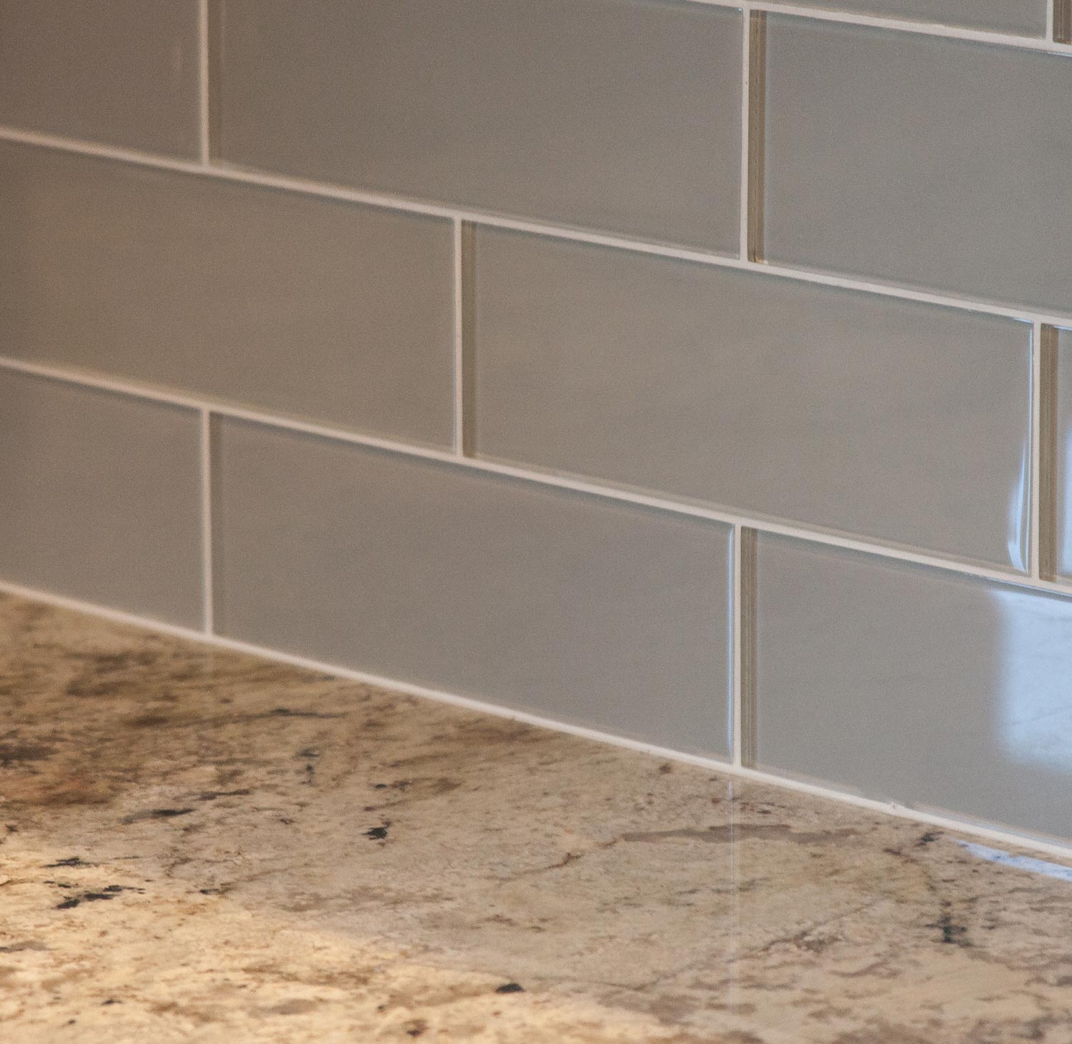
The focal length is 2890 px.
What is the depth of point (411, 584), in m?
0.952
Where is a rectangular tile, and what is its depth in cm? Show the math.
Position in the image: (757, 391)
Opposite edges: (474, 327), (1027, 456)
Apparent size = √((1027 - 474)² + (456 - 327)²) = 568 px
Real size ≈ 17.0 cm
Distance = focal length × real size / apparent size = 2890 × 17.0 / 568 = 86.5 cm
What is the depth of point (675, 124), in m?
0.859
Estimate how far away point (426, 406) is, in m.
0.931
